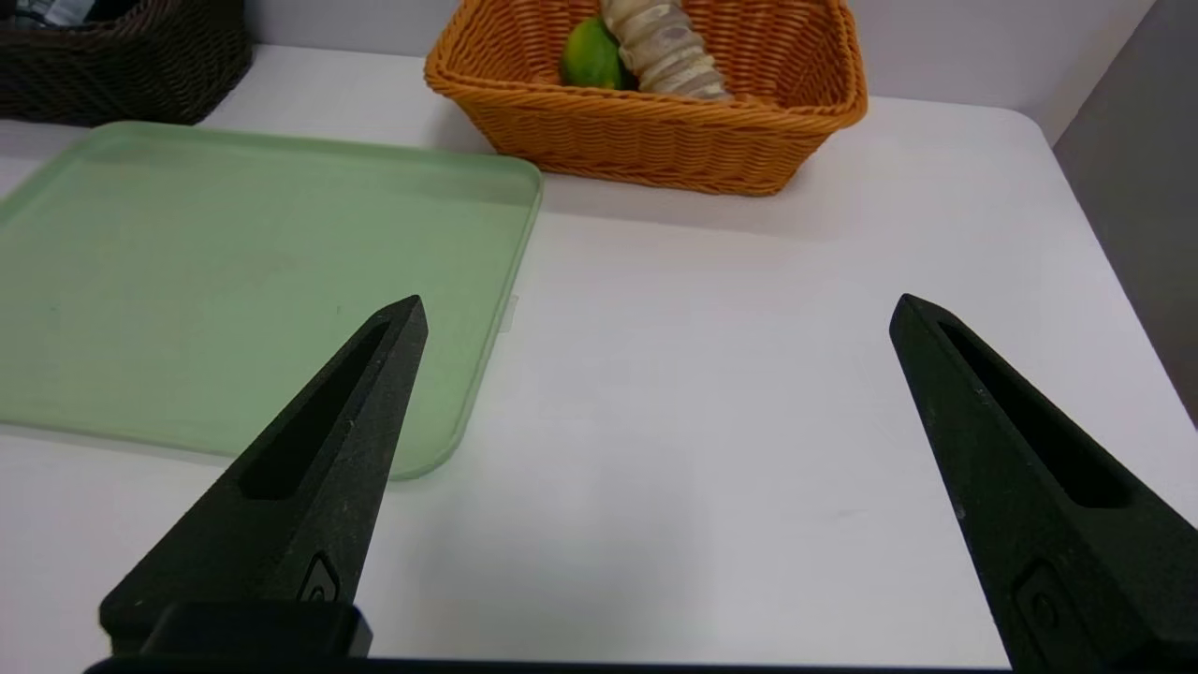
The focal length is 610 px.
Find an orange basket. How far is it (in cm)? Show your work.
Position in the image: (654, 130)
Endpoints: (446, 98), (867, 98)
Span in the image = 867 - 446 = 421 px
Physical span ≈ 26.7 cm
Distance = focal length · physical span / span in the image = 610 · 26.7 / 421 = 38.7 cm
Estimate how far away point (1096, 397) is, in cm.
35.0
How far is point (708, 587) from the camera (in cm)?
28.4
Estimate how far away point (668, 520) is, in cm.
30.4
